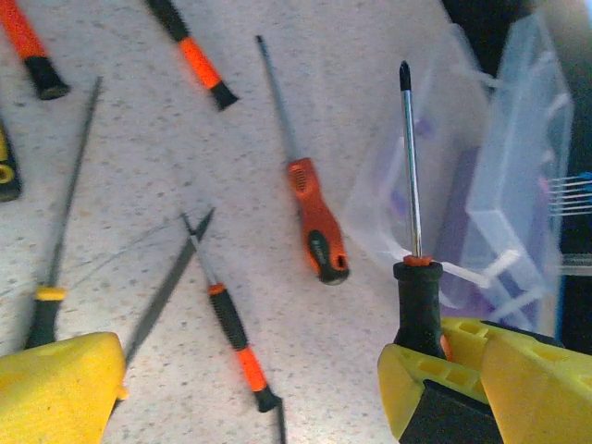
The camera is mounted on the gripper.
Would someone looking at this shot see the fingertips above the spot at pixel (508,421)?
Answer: yes
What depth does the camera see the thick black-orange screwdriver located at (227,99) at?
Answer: roughly 239 millimeters
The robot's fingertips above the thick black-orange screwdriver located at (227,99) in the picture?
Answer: no
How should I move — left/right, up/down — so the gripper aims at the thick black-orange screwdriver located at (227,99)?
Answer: 50 millimeters to the left, 37 millimeters up
